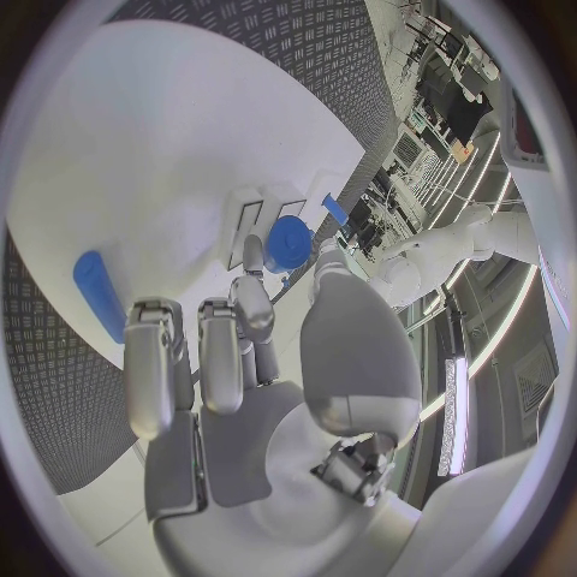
Operator: Compute the norm of the vector from pixel (198, 173) to pixel (366, 247). (Unit: centimetres) Number only.
Robot: 193.8
Operator: How much distance separates the camera from pixel (207, 147)? (Unit: centimetres) Number only.
Robot: 6.3
Operator: Could you check which is nearer to the camera, pixel (366, 247) or pixel (198, 173)?
Robot: pixel (198, 173)
Operator: Can you tell how far pixel (146, 277) is from the camera? (Unit: centimetres) Number only.
Robot: 7.8
Operator: what is distance of pixel (287, 118) to the camera
(Unit: centimetres) Number only.
Robot: 8.5
Operator: Length of the straight line joining pixel (287, 118) and pixel (245, 148)? (Unit: centimetres) Number only.
Robot: 3.5
Operator: If I'm looking through this camera, how far away is pixel (245, 148)? (Unit: centimetres) Number only.
Robot: 8.0
